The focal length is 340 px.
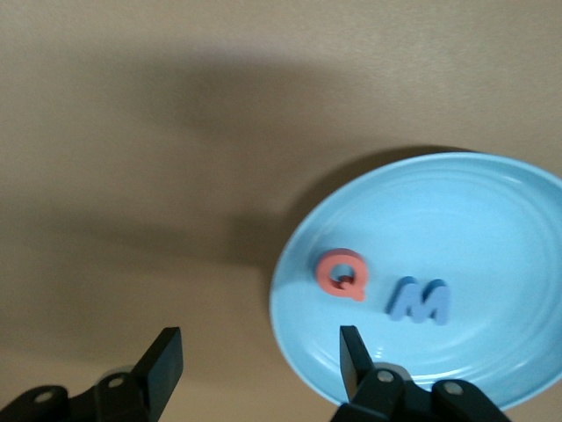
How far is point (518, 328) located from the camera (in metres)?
0.223

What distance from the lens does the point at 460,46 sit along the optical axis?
0.173 m

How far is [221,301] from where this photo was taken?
24.4 cm

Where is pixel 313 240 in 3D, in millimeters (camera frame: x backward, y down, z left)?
(-207, 17, -18)

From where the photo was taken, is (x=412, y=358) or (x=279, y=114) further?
(x=412, y=358)

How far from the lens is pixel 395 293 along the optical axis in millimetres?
225

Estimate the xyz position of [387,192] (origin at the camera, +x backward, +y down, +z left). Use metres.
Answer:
(-0.198, -0.012, -0.061)

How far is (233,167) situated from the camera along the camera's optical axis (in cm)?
20.6

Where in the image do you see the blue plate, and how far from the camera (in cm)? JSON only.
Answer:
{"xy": [492, 212], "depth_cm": 19.8}

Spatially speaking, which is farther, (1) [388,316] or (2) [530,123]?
(1) [388,316]

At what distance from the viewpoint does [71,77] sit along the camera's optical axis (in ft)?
0.632

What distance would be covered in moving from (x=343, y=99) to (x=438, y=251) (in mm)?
110

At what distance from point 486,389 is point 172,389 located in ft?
0.707

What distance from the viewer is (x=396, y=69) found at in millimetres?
179

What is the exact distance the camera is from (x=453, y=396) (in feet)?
0.318

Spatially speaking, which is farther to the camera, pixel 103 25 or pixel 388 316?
pixel 388 316

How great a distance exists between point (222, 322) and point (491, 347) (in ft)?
0.620

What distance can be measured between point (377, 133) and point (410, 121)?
1.9 centimetres
